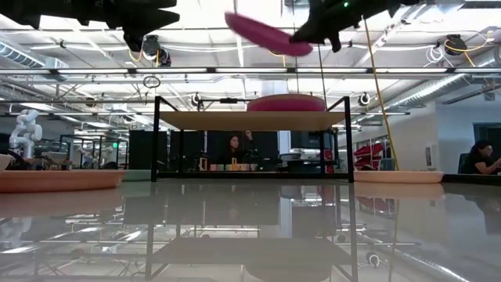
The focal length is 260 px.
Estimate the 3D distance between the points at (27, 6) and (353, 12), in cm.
53.9
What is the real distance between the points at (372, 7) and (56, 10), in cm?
53.4
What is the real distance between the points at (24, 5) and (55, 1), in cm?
4.2
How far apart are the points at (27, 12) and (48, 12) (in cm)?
2.4
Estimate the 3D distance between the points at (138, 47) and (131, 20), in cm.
4.6
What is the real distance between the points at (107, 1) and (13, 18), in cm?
15.6
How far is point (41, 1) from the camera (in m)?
0.35
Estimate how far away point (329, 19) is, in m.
0.53
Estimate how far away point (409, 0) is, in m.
0.49
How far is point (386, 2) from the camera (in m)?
0.49
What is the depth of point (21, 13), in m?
0.35
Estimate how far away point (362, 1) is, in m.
0.50
